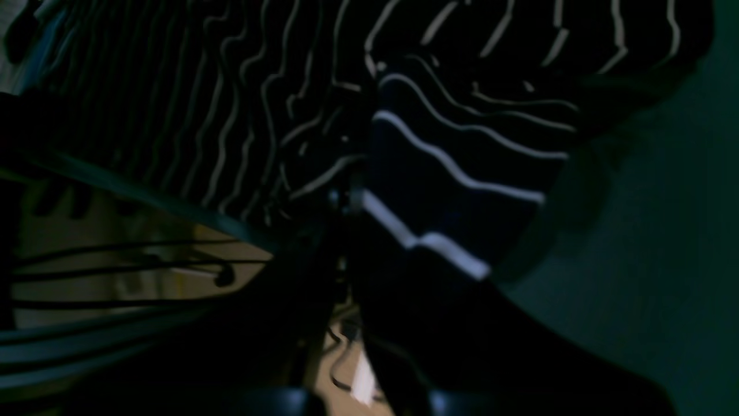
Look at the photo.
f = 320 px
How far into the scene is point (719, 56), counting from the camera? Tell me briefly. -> 0.163 metres or so.
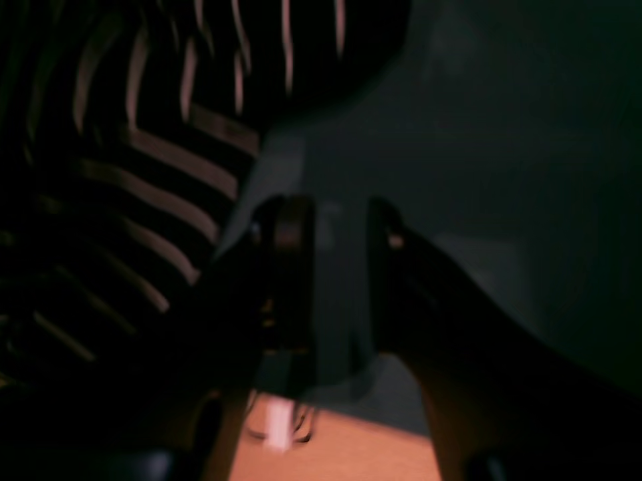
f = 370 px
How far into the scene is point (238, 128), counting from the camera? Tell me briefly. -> 0.195 metres or so.
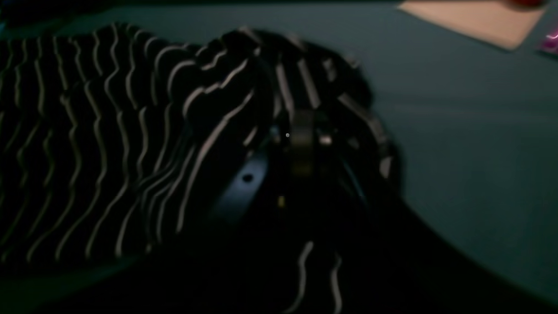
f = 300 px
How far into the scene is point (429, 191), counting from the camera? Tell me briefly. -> 0.239 metres or so.
